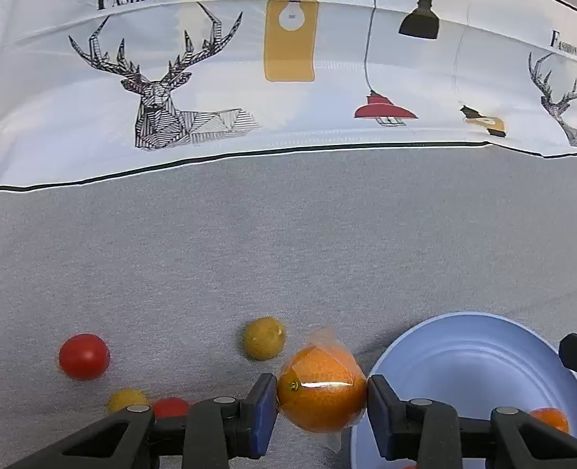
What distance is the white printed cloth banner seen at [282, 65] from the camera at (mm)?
452 mm
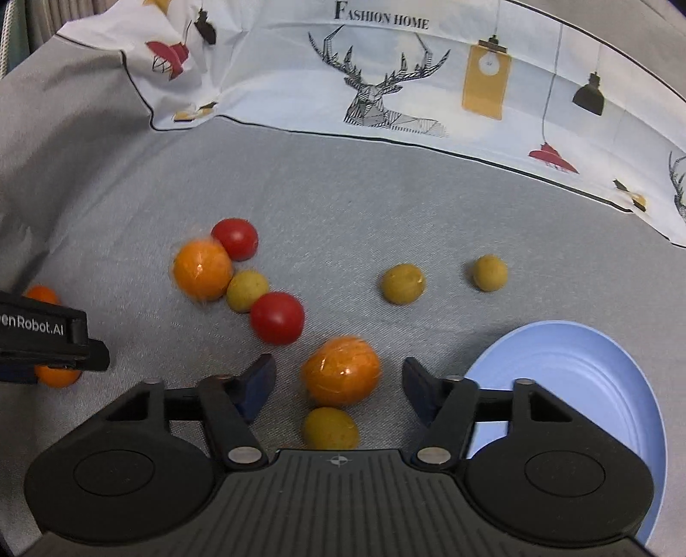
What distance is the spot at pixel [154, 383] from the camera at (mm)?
86 mm
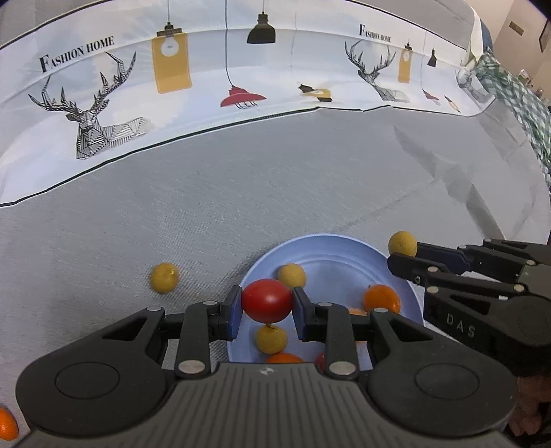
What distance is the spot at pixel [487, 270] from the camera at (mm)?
140 mm
